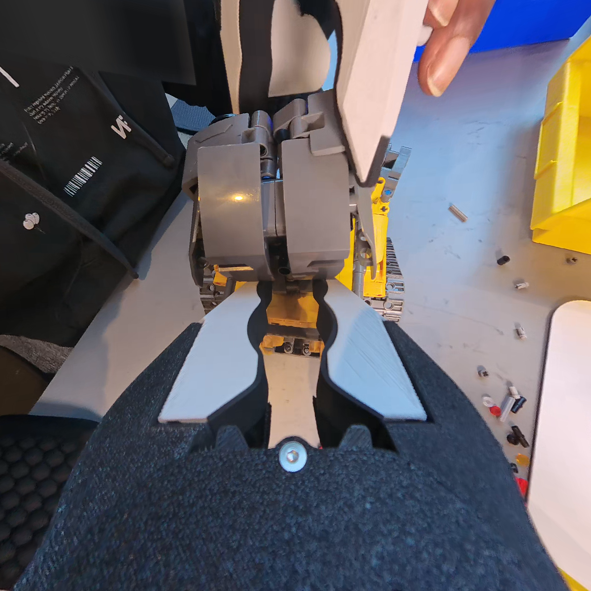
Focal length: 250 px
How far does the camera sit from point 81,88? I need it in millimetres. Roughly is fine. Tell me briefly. From the viewpoint of this photo, point 81,88 is 232 mm away.
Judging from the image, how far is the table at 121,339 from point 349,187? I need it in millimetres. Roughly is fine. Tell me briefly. distance from the table at 121,339 to point 349,187 is roughly 298 mm
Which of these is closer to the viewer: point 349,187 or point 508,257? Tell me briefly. Between point 349,187 and point 508,257, the one more in the foreground is point 349,187.
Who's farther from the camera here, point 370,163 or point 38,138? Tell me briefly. Of point 370,163 and point 38,138, the one sitting further away is point 38,138.
